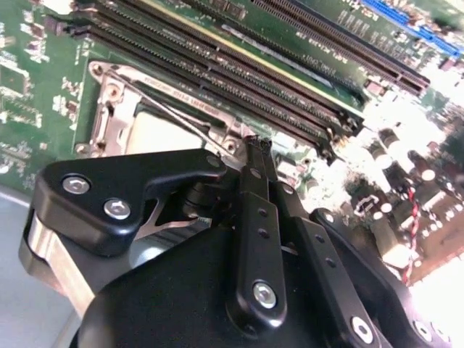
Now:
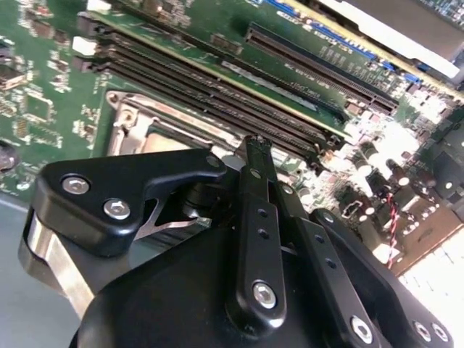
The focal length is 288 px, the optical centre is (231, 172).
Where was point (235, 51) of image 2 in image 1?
[238, 16]
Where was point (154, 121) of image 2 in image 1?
[143, 98]
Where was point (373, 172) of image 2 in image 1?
[391, 165]
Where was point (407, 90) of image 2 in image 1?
[440, 67]
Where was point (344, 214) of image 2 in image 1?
[357, 210]
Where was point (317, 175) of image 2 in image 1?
[329, 165]
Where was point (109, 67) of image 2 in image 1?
[90, 31]
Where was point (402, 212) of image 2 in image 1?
[422, 211]
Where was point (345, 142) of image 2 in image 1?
[363, 127]
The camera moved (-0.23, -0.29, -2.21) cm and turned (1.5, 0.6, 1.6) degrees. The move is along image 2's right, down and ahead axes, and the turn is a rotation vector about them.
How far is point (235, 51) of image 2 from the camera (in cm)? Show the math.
Match in image 1: (238, 16)
Lens distortion: small
Without the rotation = (238, 16) rotated by (-1.5, -0.6, -1.6) degrees = (231, 26)
Shift in y = 26 - 51 = -25 px
Pixels from centre = 26 - 172 = -146 px
Depth = (focal length * move down - pixels from centre * move ahead) / shift = (288 * (-0.29) - (-146) * (-2.21)) / (-25) = (-83.52 - 322.66) / (-25) = -406.18 / (-25) = 16.2 cm
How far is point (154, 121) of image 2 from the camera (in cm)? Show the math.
Match in image 1: (143, 98)
Lens distortion: small
Without the rotation = (143, 98) rotated by (-1.5, -0.6, -1.6) degrees = (138, 108)
Shift in x = 138 - 154 = -16 px
Pixels from centre = 138 - 231 = -93 px
Depth = (focal length * move right - pixels from centre * move ahead) / shift = (288 * (-0.23) - (-93) * (-2.21)) / (-16) = (-66.24 - 205.53) / (-16) = -271.77 / (-16) = 17.0 cm
